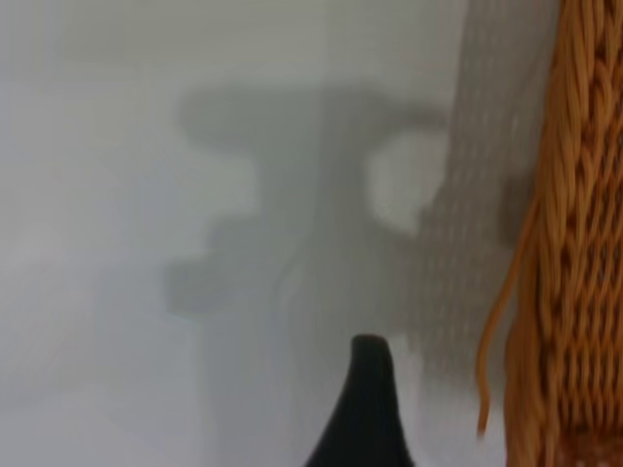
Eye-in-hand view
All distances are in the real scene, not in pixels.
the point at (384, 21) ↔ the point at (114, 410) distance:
22 cm
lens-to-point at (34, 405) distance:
28 cm
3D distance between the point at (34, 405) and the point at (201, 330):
8 cm
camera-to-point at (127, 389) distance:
28 cm
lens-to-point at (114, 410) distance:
28 cm
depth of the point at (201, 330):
28 cm
